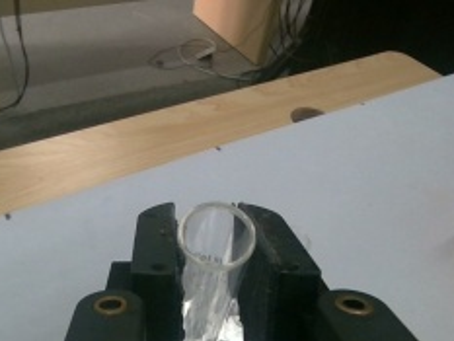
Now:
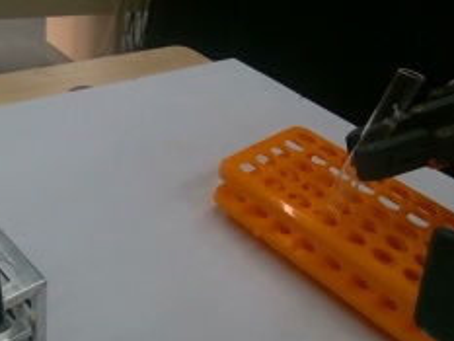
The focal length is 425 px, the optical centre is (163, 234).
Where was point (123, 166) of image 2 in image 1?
[376, 218]
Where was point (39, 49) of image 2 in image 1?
[187, 23]
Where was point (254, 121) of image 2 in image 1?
out of view
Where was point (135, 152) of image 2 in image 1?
[385, 201]
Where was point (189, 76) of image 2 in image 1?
[421, 98]
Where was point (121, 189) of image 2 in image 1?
[381, 248]
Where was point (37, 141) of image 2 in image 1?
[285, 184]
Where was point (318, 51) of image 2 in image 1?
out of view
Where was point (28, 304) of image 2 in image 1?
out of view
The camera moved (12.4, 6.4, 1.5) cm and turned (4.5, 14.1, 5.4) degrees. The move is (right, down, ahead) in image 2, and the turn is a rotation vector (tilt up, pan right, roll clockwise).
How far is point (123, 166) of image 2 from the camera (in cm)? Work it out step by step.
In image 1: (376, 218)
Lens distortion: small
Without the rotation = (376, 218) rotated by (-4.5, -14.1, -5.4) degrees = (257, 238)
Shift in x = 257 - 123 = 134 px
Pixels from centre = 257 - 163 = 94 px
Depth = (focal length * move right - pixels from centre * move ahead) / shift = (425 * 12.4 - 94 * 1.5) / 134 = (5270 - 141) / 134 = 5129 / 134 = 38.3 cm
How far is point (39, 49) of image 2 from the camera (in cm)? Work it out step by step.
In image 1: (187, 23)
Lens distortion: small
Without the rotation = (187, 23) rotated by (-4.5, -14.1, -5.4) degrees = (64, 63)
Shift in x = 64 - 39 = 25 px
Pixels from centre = 64 - 163 = -99 px
Depth = (focal length * move right - pixels from centre * move ahead) / shift = (425 * 12.4 - (-99) * 1.5) / 25 = (5270 - (-148.5)) / 25 = 5418.5 / 25 = 216.7 cm
